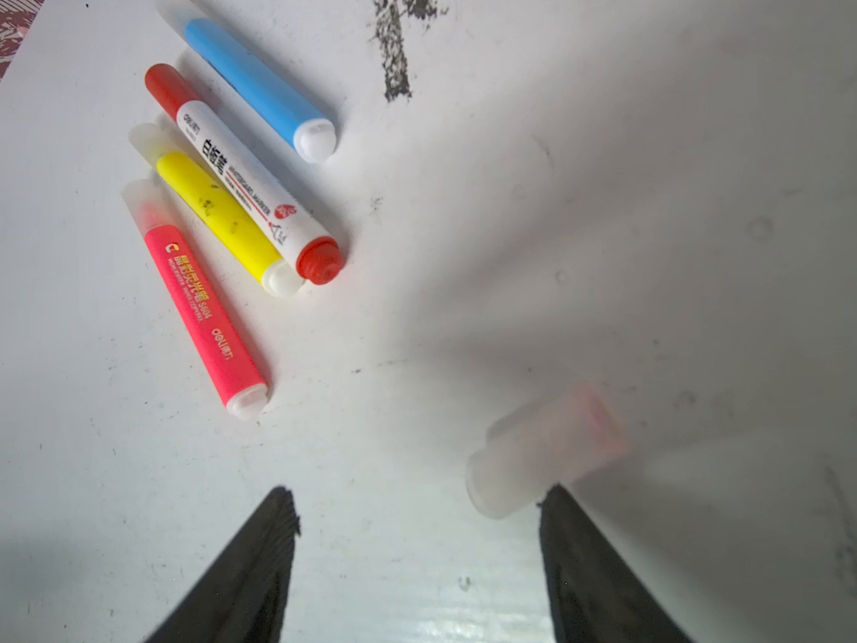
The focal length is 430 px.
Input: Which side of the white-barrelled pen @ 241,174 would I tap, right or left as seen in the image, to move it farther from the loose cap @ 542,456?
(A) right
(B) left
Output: A
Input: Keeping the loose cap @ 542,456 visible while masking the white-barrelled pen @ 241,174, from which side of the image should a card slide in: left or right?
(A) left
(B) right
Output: A
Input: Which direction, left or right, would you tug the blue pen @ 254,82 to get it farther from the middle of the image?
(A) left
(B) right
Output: A
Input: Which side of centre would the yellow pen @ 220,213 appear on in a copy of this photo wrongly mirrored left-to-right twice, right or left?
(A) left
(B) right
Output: A
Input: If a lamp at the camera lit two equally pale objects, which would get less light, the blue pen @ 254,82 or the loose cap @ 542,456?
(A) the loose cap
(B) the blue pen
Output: B
